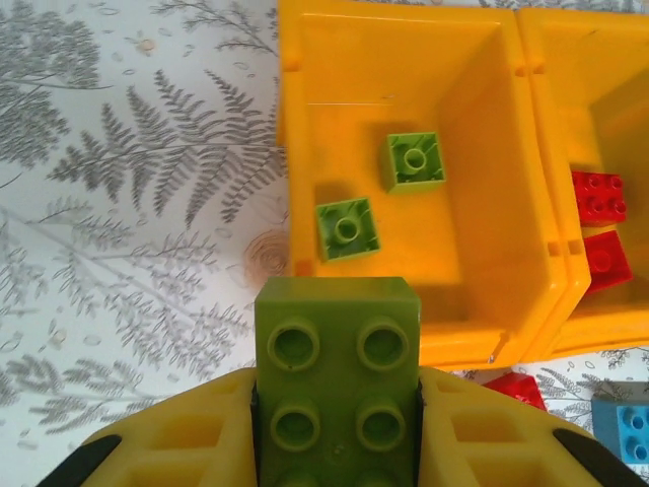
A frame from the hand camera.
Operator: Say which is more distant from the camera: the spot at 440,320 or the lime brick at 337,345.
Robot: the spot at 440,320
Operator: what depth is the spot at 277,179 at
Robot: 24.2 cm
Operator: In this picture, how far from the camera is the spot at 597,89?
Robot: 26.4 cm
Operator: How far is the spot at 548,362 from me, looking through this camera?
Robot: 24.7 cm
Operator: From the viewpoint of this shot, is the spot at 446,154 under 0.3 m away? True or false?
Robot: true
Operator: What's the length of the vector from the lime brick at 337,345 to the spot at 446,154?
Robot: 20.4 cm
